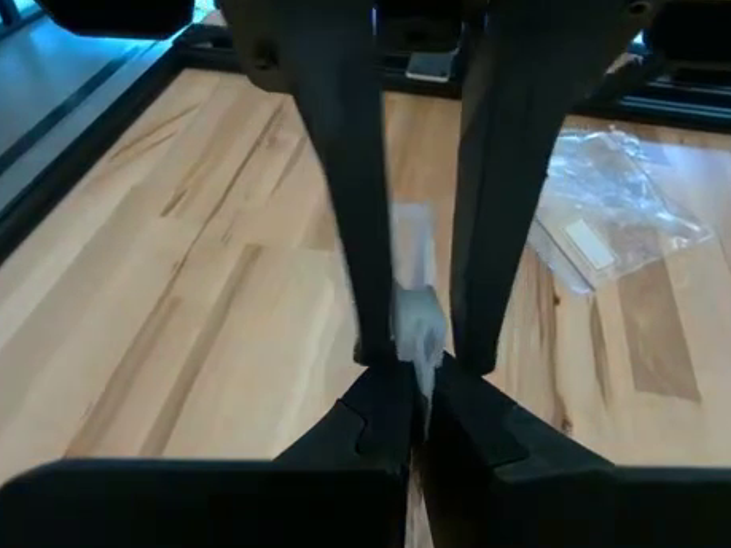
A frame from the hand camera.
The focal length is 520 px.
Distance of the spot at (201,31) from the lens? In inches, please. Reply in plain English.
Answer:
Along the camera's viewing axis, the spot at (201,31) is 26.8 in out.
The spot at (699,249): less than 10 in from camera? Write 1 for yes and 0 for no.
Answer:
0
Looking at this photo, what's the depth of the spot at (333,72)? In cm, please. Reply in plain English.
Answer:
The z-distance from the camera to the spot at (333,72) is 9.1 cm.
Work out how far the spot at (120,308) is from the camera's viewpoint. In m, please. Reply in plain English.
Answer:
The spot at (120,308) sits 0.390 m from the camera.
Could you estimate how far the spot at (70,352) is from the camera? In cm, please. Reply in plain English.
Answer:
Measured from the camera, the spot at (70,352) is 36.2 cm away.
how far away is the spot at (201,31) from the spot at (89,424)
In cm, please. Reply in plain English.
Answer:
From the spot at (89,424) to the spot at (201,31) it is 55.0 cm.
